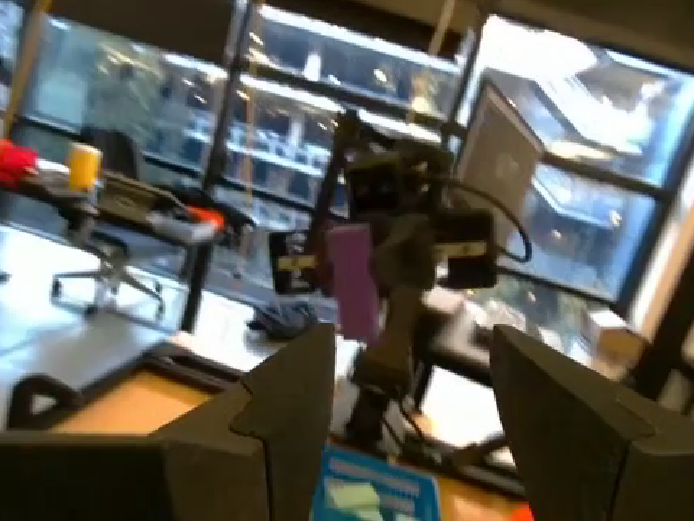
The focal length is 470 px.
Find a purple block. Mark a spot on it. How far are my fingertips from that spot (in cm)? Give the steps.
Where the fingertips would meet: at (415, 346), depth ≈ 11.0 cm
Purple block: at (349, 245), depth ≈ 30.7 cm
Ahead = object depth - fingertip depth = 30.7 - 11.0 = 19.7 cm
Right of the fingertips ≈ -2.5 cm
Down from the fingertips ≈ -3.2 cm
Straight-line distance = √(ahead² + right² + down²) = √(19.7² + (-2.5)² + (-3.2)²) = 20.1 cm
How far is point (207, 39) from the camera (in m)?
3.331
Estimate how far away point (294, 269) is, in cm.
41.4
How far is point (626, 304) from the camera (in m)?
3.410
